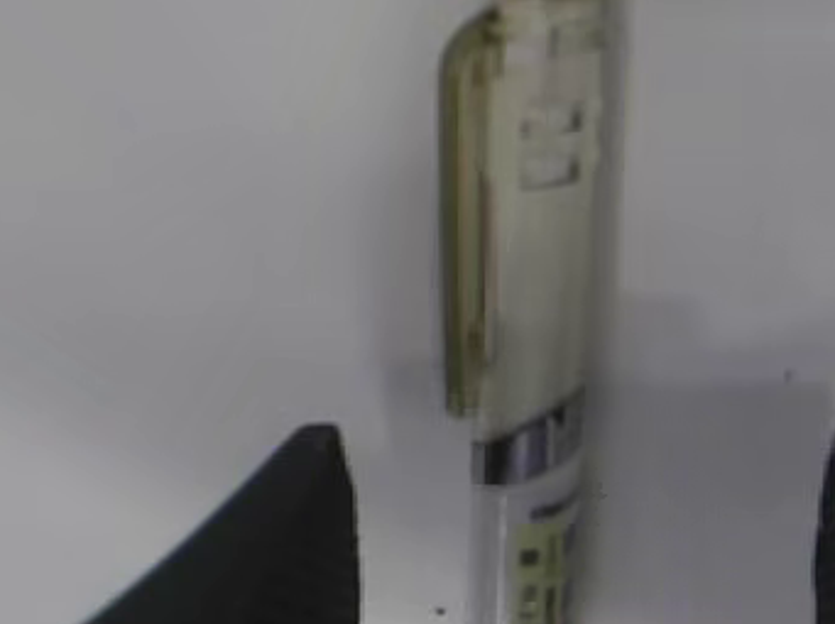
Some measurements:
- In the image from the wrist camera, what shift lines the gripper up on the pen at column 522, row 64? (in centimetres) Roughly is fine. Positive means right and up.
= [0, 4]
